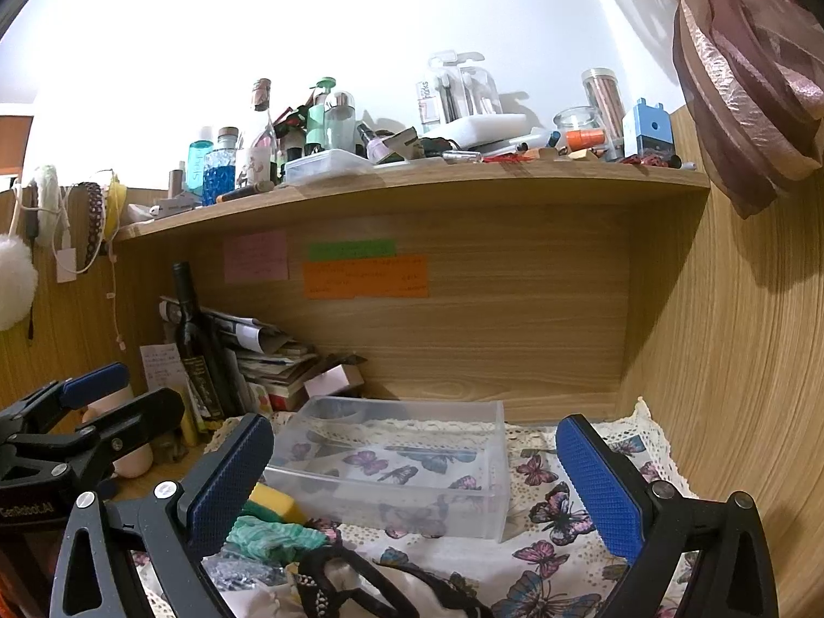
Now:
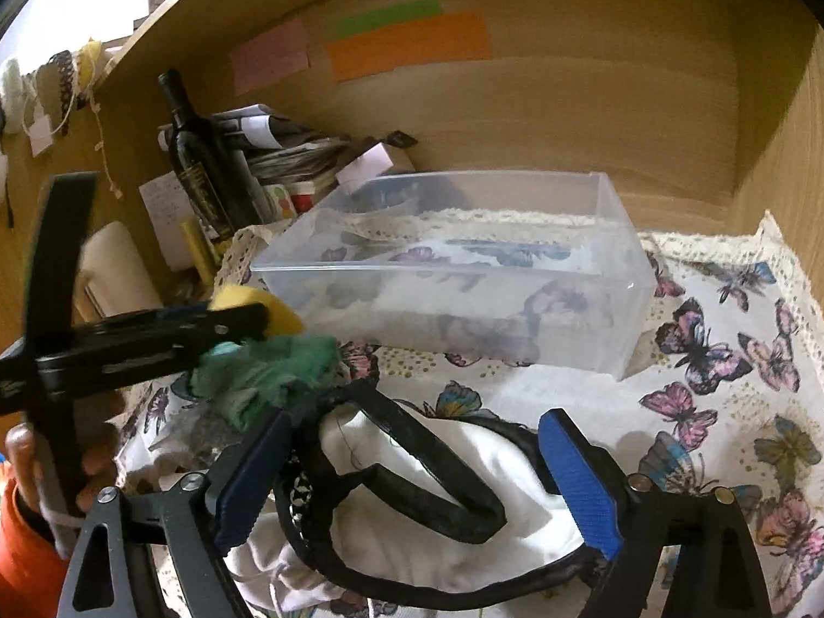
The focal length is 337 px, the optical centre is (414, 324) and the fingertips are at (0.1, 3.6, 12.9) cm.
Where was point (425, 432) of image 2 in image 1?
[379, 575]
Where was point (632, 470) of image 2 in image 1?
[503, 594]
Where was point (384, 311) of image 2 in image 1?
[341, 499]
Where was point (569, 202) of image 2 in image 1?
[477, 416]
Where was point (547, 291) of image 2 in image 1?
[455, 487]
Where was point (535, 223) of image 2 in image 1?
[452, 431]
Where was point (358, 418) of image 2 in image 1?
[345, 566]
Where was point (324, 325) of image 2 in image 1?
[300, 503]
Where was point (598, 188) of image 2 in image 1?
[496, 412]
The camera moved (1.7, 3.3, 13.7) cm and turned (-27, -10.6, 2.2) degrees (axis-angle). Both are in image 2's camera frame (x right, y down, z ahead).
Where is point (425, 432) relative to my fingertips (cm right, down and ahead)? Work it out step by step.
In image 1: (379, 575)
Lens distortion: too large to triangulate
Depth: about 10.9 cm
Right of the camera = (x - centre x) * depth / focal length = (425 - 414) * 10.9 / 337 = 0.4 cm
Down from the camera = (y - centre y) * depth / focal length = (432 - 324) * 10.9 / 337 = 3.5 cm
Offset = (right, down, depth) - fingertips = (0.4, 3.5, 10.9) - (0.1, 3.6, 12.9) = (0.3, -0.1, -2.0) cm
Would the fingertips close on that exact spot? yes
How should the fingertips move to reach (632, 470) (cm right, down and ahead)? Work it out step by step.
In image 1: (503, 594)
Lens distortion: too large to triangulate
Depth: about 13.4 cm
Right of the camera: about 11.2 cm
Down from the camera: about 7.5 cm
Offset = (right, down, depth) - fingertips = (11.2, 7.5, 13.4) - (0.1, 3.6, 12.9) = (11.1, 3.9, 0.5) cm
Would the fingertips close on that exact spot? no
